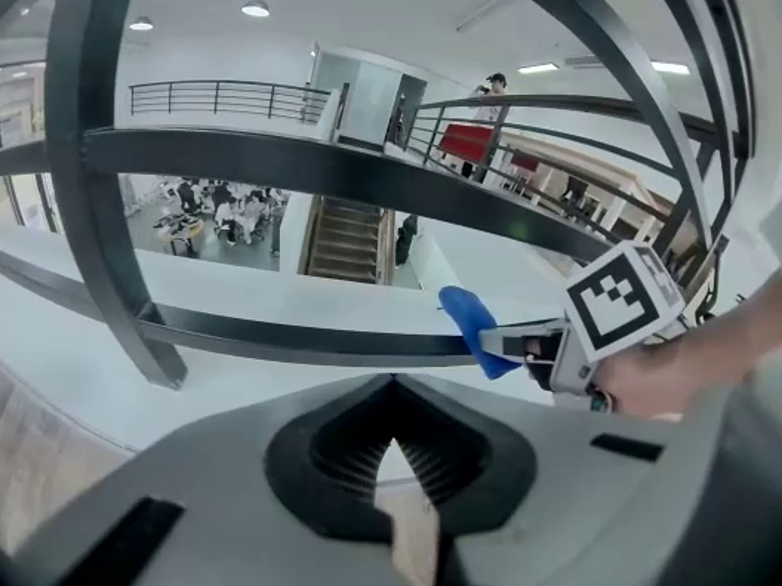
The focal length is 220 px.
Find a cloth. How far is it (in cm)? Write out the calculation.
Pixel: (468, 324)
Edges: (462, 338), (494, 318)
Apparent span = sqrt((494 - 462)^2 + (338 - 318)^2) = 38 px
Actual span ≈ 4.8 cm
Distance = focal length * actual span / apparent span = 220 * 4.8 / 38 = 27.8 cm
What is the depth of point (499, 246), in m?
1.292
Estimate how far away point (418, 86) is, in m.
6.213
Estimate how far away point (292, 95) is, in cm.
453.0
